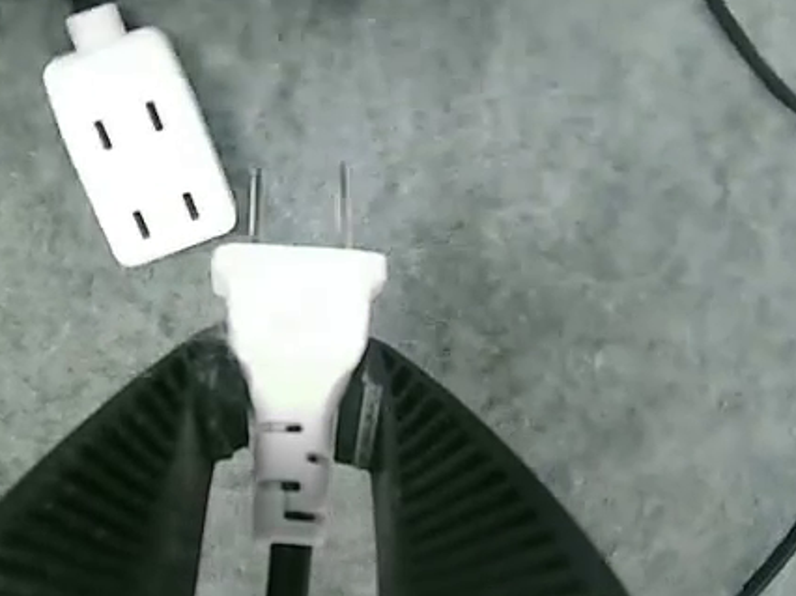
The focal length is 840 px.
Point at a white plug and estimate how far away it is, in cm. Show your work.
Position in the image: (298, 305)
Edges: (282, 545), (300, 245)
Apparent size = √((300 - 282)² + (545 - 245)²) = 301 px
True size ≈ 4.3 cm
Depth = focal length × true size / apparent size = 840 × 4.3 / 301 = 12.0 cm
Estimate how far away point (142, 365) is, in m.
0.225
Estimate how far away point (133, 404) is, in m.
0.110
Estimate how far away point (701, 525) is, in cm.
27.2
